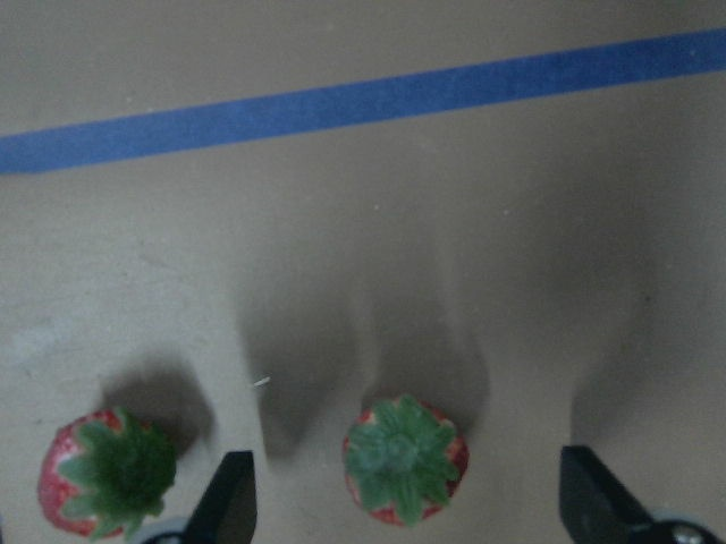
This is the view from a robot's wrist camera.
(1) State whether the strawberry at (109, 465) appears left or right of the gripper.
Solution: Left, that's it.
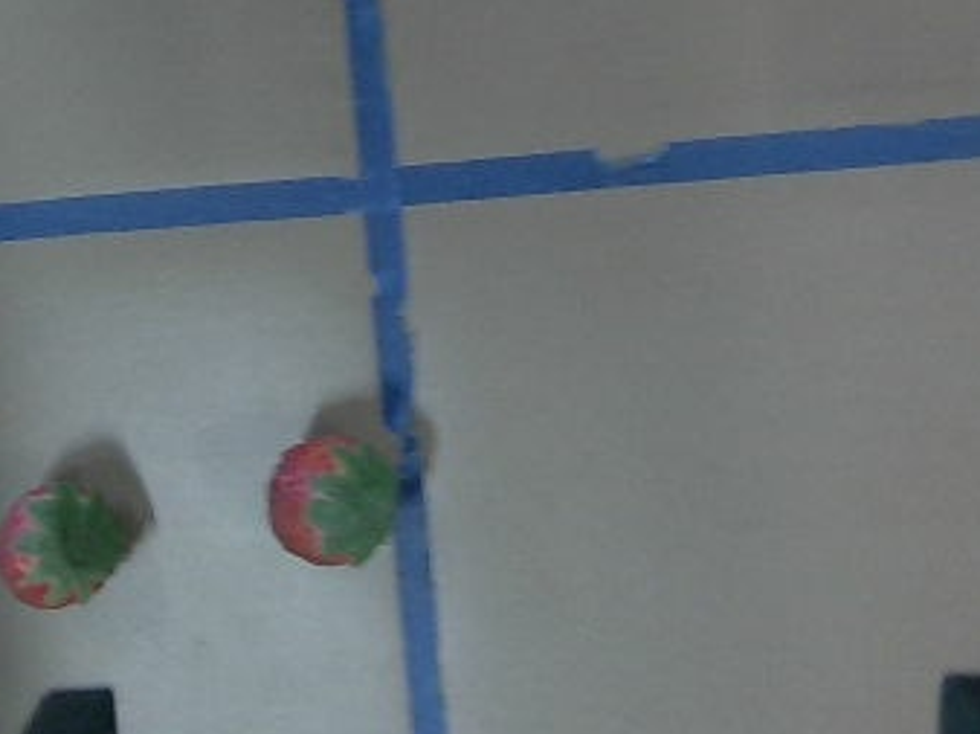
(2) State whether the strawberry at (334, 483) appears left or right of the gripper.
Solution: Left, that's it.
